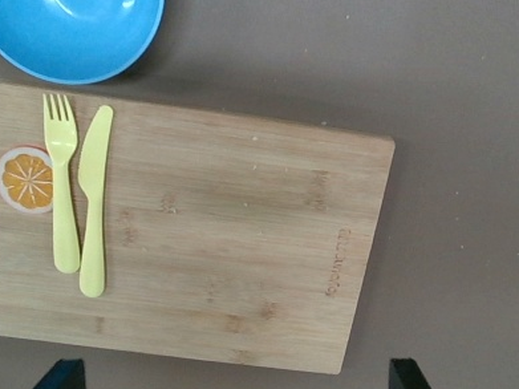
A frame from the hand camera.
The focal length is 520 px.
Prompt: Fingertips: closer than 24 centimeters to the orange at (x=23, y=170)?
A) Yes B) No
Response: B

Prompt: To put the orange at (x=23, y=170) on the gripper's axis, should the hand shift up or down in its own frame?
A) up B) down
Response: A

